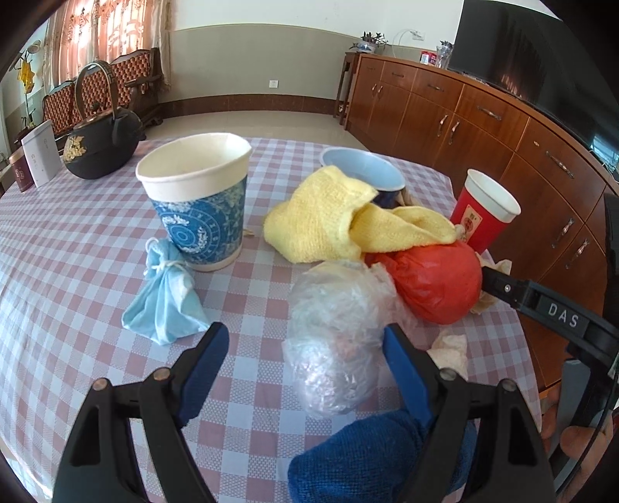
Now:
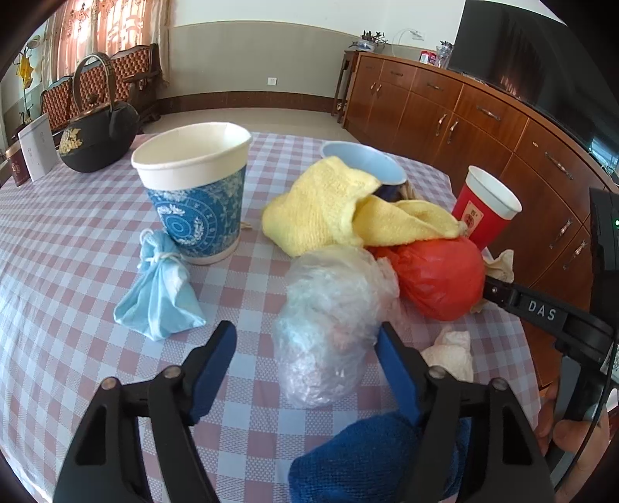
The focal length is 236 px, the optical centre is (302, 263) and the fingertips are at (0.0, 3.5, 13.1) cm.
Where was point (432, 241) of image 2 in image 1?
[429, 246]
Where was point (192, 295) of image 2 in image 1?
[197, 301]
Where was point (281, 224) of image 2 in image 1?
[282, 231]
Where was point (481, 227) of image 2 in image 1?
[480, 230]
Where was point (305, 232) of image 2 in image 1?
[305, 239]
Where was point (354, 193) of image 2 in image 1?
[351, 202]
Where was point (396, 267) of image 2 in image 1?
[393, 273]
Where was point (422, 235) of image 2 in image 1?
[419, 241]
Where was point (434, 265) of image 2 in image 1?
[430, 270]
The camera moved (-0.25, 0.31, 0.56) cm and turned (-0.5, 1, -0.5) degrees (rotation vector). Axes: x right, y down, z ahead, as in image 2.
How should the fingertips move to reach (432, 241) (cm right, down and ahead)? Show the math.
In image 1: (429, 246)
Lens distortion: too large to triangulate
Depth by eye ~ 13.3 cm
Right of the camera ~ 8.3 cm
Down from the camera ~ -1.4 cm
From the fingertips = (right, down, depth) - fingertips = (8.3, -1.4, 13.3) - (0.0, 3.5, 13.1) = (8.3, -4.9, 0.2) cm
Would closing now pinch that exact spot? no
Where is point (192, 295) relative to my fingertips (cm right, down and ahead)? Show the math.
In image 1: (197, 301)
Lens distortion: small
Without the rotation = (197, 301) rotated by (0.5, -1, 0.5) degrees = (192, 298)
Disparity in y = 298 - 295 = 3 px, too small to triangulate
Depth by eye ~ 11.7 cm
Right of the camera ~ -5.9 cm
Down from the camera ~ 1.7 cm
From the fingertips = (right, down, depth) - fingertips = (-5.9, 1.7, 11.7) - (0.0, 3.5, 13.1) = (-5.9, -1.8, -1.4) cm
Would closing now pinch that exact spot? no
